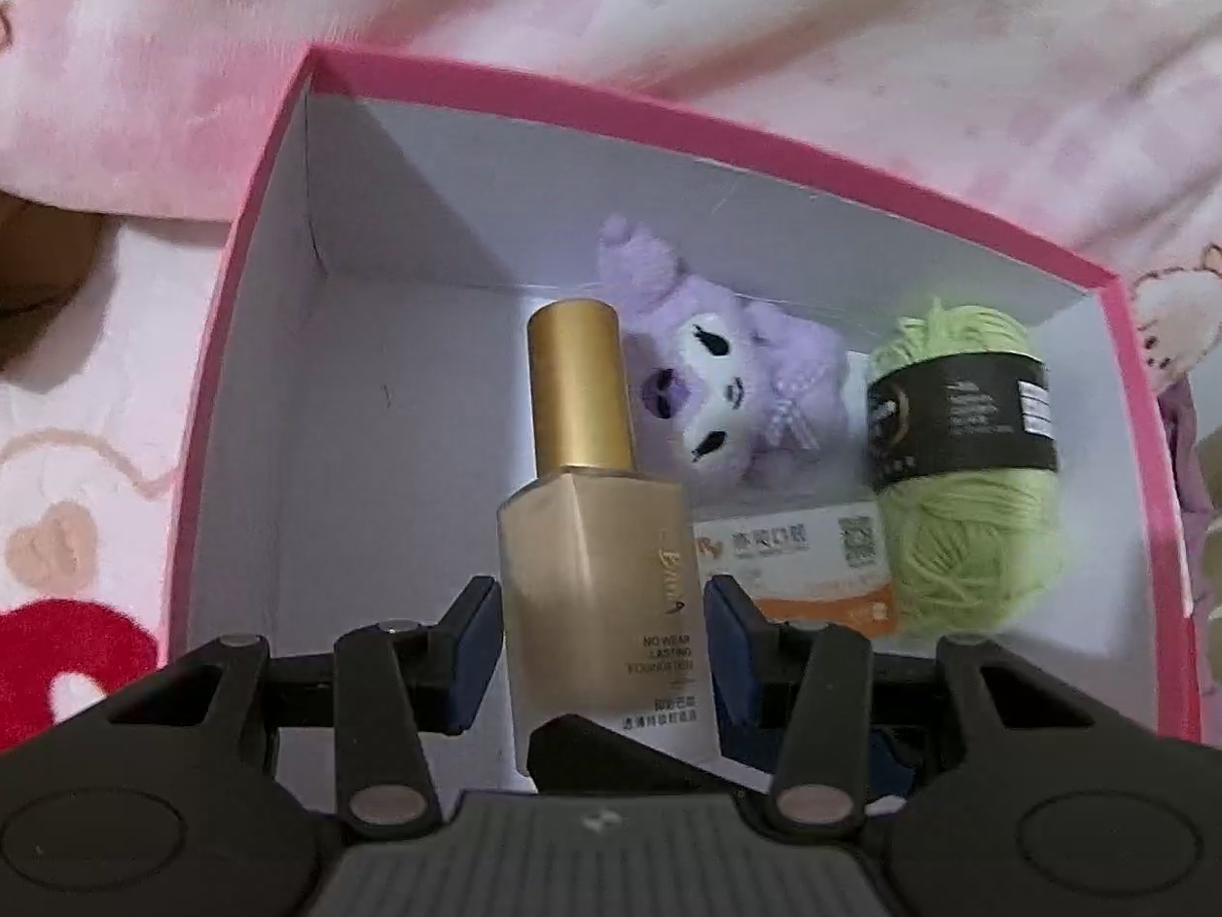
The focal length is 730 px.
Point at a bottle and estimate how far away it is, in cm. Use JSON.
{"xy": [602, 599], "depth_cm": 14.4}
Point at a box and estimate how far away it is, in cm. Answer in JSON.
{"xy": [424, 203], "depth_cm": 19.7}
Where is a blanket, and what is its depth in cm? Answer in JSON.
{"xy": [1105, 36], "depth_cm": 16.7}
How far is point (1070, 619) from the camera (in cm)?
22.7
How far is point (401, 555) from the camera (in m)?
0.21
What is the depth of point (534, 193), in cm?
19.4
